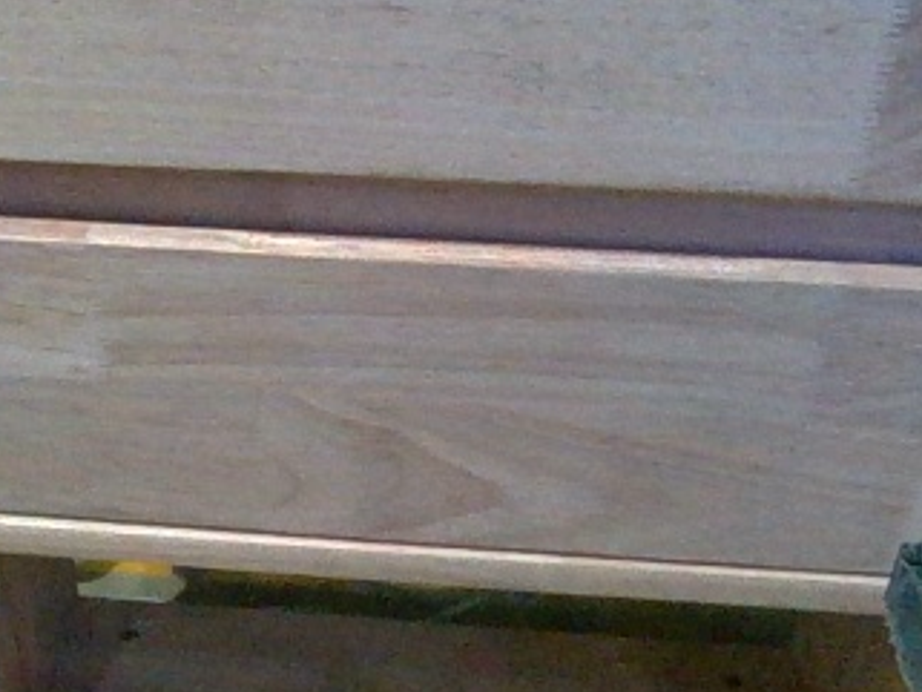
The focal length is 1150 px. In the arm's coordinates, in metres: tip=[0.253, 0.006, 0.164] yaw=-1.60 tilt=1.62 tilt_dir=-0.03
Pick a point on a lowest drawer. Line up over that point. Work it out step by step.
Lowest drawer: at (449, 391)
Where the gripper would land: below the image
Offset right in the image ≈ 0.039 m
Offset up in the image ≈ 0.280 m
Image right, in the arm's axes = (cos(yaw), sin(yaw)) = (cos(-1.60), sin(-1.60)) = (-0.029, -1.000)
Image up, in the arm's axes = (-sin(yaw), cos(yaw)) = (1.000, -0.029)
Move = offset right * image right + offset up * image up = 0.039 * (-0.029, -1.000) + 0.280 * (1.000, -0.029) = (0.279, -0.047) m
Goal = tip + move = (0.253, 0.006) + (0.279, -0.047) = (0.532, -0.041) m
Length of the move = sqrt(0.279^2 + (-0.047)^2) = 0.283 m
Lined up to begin with (within 0.02 m)? 0.283 >= 0.02, so no
